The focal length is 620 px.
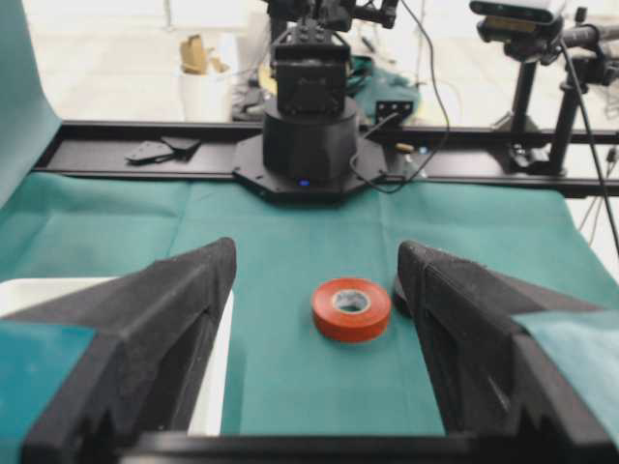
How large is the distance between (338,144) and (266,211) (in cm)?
12.6

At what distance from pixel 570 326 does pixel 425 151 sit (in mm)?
840

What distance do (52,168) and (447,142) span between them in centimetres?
57.3

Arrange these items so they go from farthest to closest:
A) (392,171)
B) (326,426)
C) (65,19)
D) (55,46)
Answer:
(65,19)
(55,46)
(392,171)
(326,426)

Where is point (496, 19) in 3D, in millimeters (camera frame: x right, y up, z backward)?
(208, 220, -647)

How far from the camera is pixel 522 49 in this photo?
65.1cm

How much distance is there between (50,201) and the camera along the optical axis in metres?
0.747

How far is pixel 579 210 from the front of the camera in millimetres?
784

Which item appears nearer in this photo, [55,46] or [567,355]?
[567,355]

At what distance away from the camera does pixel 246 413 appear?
0.467 m

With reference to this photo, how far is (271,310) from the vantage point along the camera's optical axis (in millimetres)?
580

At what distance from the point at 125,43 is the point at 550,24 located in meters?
3.784

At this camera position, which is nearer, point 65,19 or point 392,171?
point 392,171

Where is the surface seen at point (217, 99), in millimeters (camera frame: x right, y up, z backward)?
(-346, 548, -2606)

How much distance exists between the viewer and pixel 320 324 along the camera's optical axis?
0.552m

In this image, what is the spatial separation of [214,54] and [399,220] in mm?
2534

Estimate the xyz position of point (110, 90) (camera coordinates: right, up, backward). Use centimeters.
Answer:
(-96.7, 71.0, -315.8)

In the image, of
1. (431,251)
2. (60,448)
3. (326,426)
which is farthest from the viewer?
(326,426)

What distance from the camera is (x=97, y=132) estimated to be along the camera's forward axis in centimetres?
94.0

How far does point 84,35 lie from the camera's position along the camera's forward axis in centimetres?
416.7

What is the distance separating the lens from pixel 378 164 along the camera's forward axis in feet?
2.723

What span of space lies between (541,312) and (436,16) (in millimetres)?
4054

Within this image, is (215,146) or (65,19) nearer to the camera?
(215,146)
